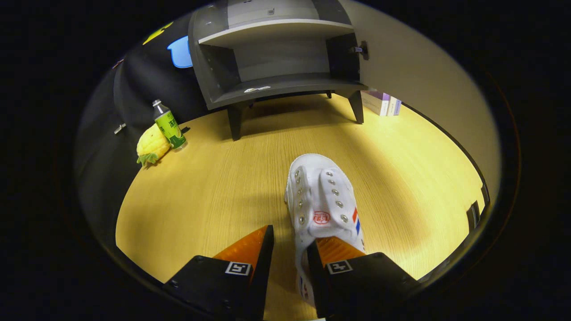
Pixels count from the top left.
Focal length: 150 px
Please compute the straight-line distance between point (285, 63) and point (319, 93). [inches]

8.8 inches

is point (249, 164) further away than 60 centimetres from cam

no

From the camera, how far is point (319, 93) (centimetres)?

57.4 centimetres

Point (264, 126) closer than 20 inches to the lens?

yes

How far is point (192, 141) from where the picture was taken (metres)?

0.406 metres

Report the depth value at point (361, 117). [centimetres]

33.6 centimetres

